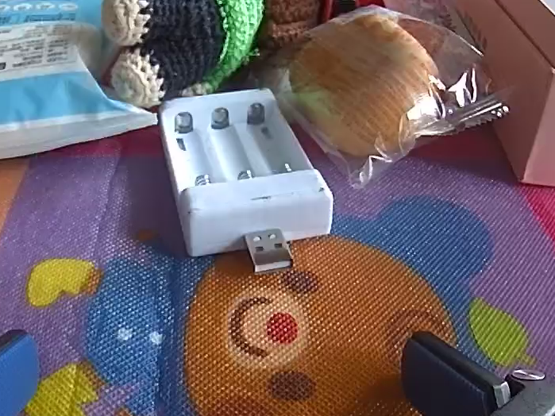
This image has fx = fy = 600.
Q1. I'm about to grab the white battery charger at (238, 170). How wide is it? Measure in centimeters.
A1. 4.9 centimeters.

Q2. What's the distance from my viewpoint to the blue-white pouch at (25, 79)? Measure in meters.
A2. 0.211 meters.

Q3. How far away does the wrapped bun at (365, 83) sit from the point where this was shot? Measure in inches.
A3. 8.3 inches.

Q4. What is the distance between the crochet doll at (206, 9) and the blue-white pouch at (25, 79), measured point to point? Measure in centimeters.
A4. 7.4 centimeters.

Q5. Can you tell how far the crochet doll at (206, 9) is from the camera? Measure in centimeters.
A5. 22.2 centimeters.

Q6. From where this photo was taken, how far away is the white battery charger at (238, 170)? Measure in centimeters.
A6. 20.5 centimeters.

